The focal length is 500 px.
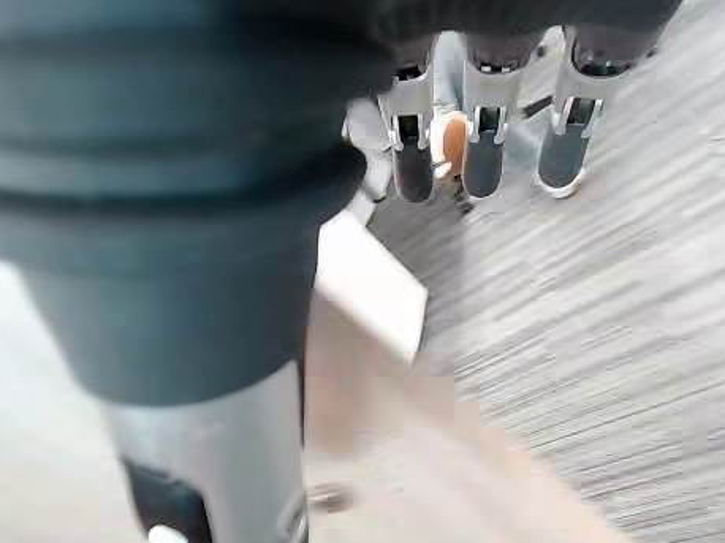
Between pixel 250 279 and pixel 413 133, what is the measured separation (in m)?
0.14

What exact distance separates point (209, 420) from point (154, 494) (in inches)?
0.82

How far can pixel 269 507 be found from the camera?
85mm

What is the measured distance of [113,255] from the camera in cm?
5.7

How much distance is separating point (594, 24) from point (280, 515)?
10.1 centimetres

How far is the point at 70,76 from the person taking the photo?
0.164ft

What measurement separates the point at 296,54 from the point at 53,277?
0.04 m

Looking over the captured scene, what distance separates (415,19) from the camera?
0.08 meters

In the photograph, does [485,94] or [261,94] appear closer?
[261,94]

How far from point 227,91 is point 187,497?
62mm

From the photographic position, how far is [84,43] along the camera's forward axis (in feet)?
0.16

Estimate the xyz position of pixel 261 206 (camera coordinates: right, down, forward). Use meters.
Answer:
(-0.012, -0.007, 0.059)

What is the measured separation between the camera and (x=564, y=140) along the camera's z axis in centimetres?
17.8

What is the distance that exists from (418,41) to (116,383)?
0.383 ft

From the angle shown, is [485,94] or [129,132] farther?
[485,94]

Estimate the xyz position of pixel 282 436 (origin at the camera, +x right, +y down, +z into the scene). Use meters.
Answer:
(-0.013, 0.027, 0.081)

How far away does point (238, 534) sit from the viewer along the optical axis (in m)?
0.08

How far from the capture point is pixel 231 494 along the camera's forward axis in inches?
3.14

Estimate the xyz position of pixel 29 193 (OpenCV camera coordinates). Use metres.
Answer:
(-0.036, -0.008, 0.057)

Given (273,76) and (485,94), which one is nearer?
(273,76)

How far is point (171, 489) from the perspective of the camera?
78 millimetres
